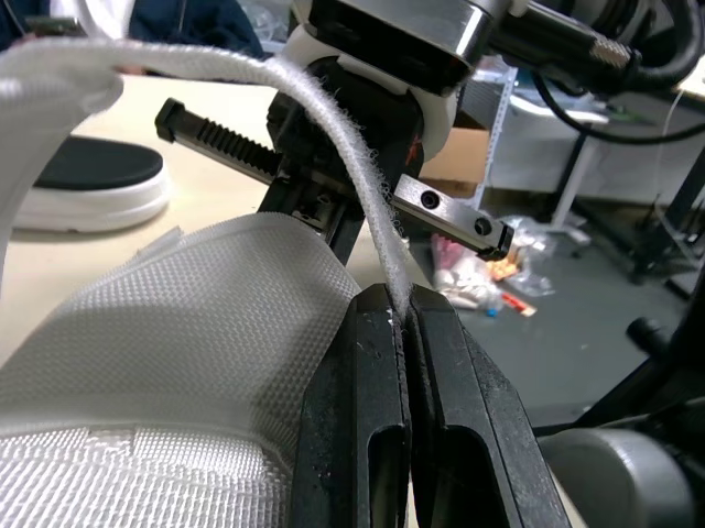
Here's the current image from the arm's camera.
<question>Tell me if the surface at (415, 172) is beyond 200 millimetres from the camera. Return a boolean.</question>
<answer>False</answer>
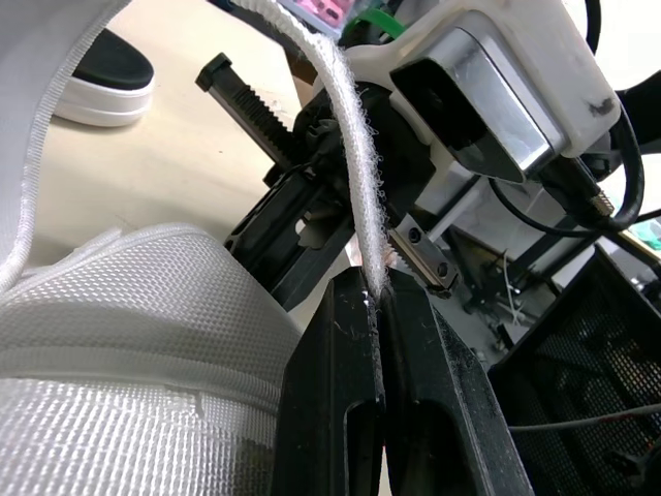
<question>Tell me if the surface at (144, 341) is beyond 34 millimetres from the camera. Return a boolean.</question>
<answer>True</answer>
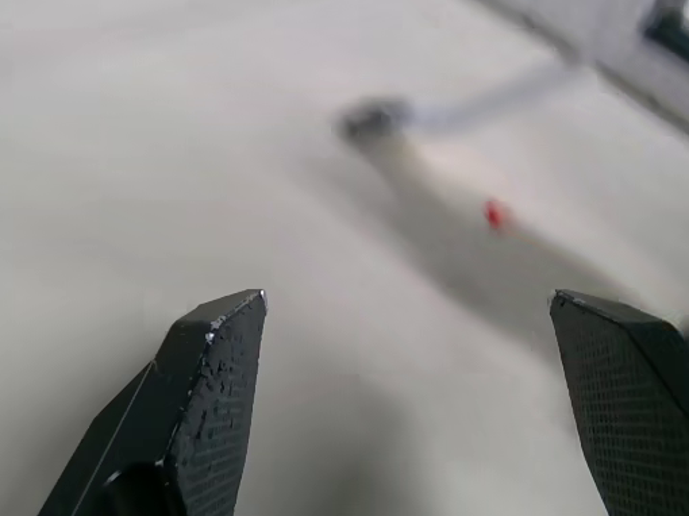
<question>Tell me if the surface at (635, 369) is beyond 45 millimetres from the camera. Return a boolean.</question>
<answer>True</answer>
